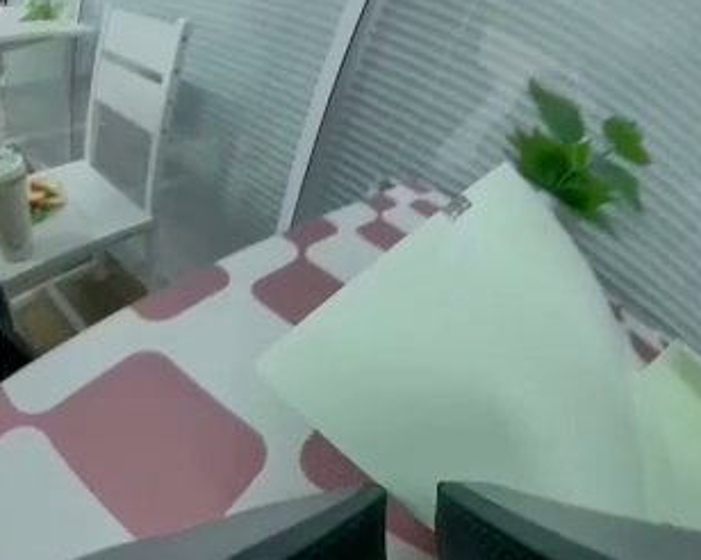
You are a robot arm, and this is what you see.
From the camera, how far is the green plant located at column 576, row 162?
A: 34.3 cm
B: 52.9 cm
A
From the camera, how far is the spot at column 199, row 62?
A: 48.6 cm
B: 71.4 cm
B
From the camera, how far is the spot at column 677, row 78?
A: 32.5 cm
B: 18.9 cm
A
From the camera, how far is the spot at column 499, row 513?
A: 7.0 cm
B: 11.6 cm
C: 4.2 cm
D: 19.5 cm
A
